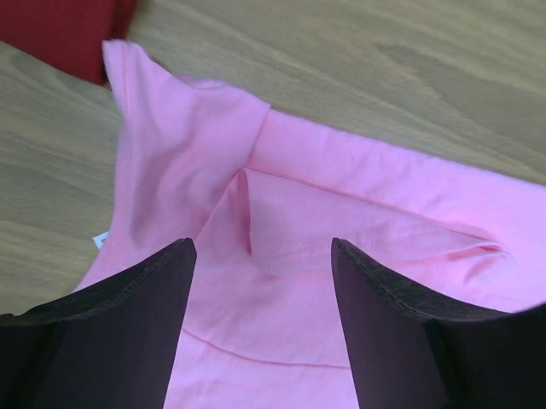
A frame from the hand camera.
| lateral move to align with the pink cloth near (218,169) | Left: 28 millimeters |
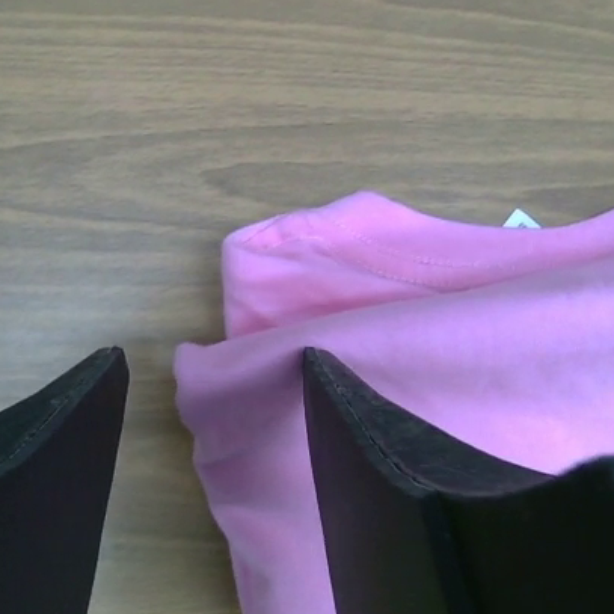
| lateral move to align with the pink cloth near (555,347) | Right: 100 millimeters |
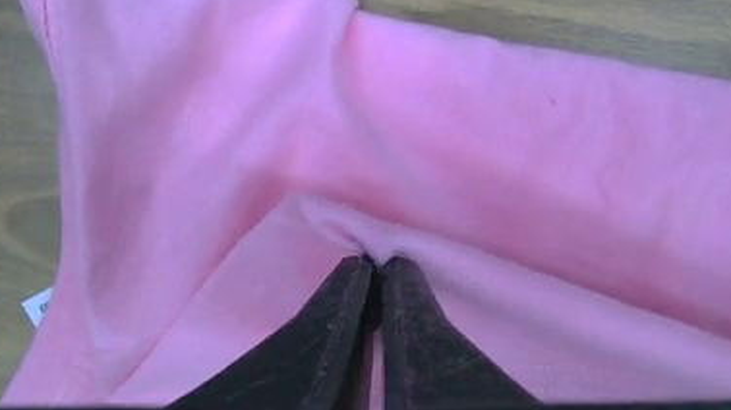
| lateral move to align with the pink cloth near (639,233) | Right: 71 millimeters |
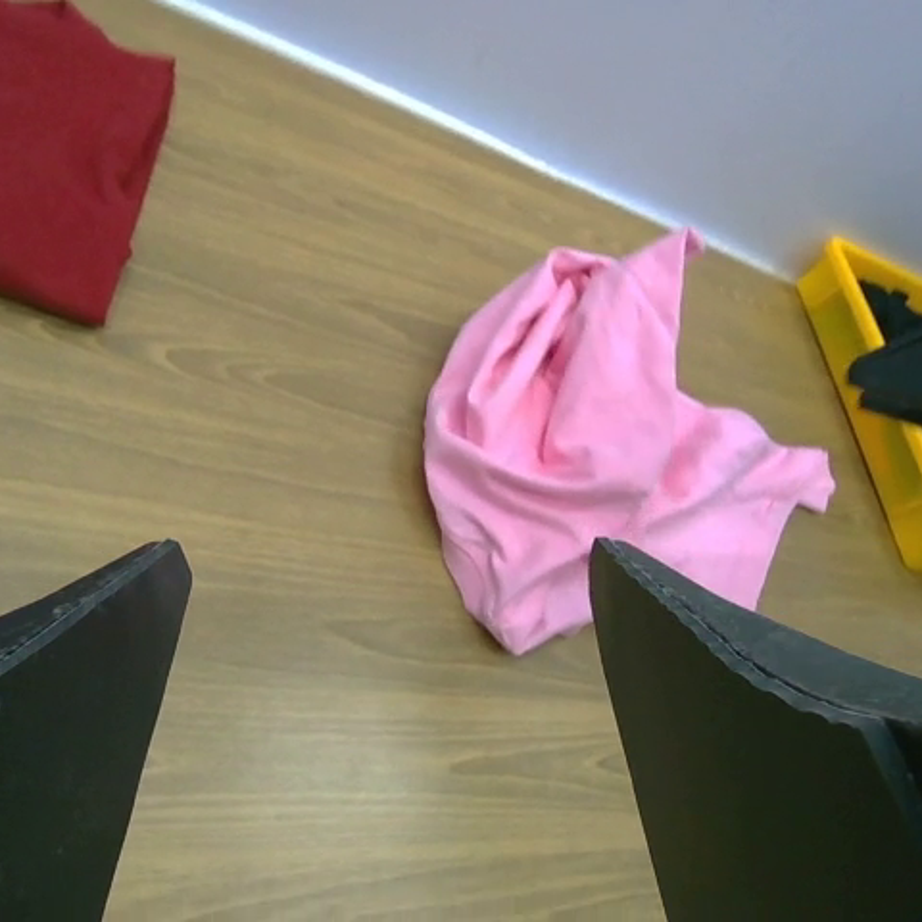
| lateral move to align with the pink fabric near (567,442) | Right: 93 millimeters |
